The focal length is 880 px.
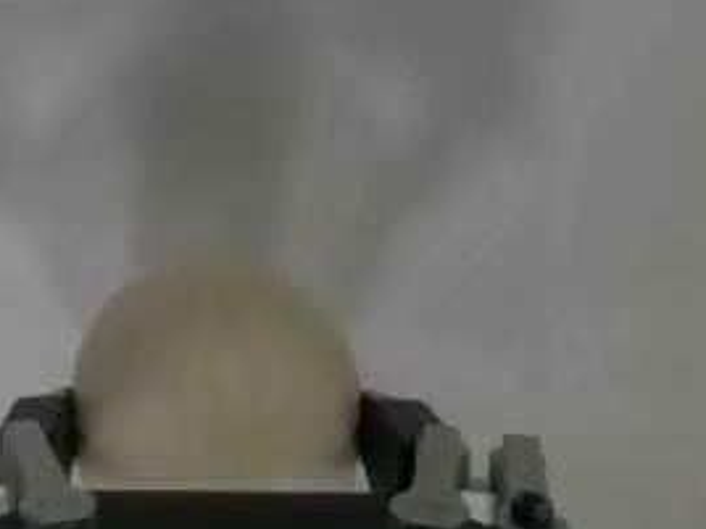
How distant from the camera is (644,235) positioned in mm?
331

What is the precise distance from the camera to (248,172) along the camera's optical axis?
0.904 ft

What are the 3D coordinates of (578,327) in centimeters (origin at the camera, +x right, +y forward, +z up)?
(7.6, 33.0, -2.1)

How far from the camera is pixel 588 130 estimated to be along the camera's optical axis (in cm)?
31.7

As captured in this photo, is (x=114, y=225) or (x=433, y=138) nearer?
(x=114, y=225)

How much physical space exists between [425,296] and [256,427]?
0.347ft

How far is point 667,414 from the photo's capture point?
34.8cm

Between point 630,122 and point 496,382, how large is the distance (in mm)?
101

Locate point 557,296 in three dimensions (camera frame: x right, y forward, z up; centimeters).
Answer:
(6.8, 32.1, -1.0)

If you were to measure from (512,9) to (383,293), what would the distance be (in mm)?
100

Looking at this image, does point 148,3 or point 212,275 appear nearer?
point 212,275

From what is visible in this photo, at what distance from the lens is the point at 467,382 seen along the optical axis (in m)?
0.315

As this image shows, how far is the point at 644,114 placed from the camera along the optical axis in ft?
1.056

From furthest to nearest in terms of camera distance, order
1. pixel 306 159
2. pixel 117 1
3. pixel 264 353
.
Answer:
pixel 306 159, pixel 117 1, pixel 264 353

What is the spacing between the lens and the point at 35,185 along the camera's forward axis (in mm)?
256

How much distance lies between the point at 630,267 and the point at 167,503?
8.49 inches

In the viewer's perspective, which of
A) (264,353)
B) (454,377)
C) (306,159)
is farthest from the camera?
(454,377)

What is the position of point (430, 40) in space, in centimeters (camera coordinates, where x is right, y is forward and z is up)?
(2.3, 28.1, 7.1)

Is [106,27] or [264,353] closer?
[264,353]

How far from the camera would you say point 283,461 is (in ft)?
0.715

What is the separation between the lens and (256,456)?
0.213 meters

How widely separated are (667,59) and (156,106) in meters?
0.177

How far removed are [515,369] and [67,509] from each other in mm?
201
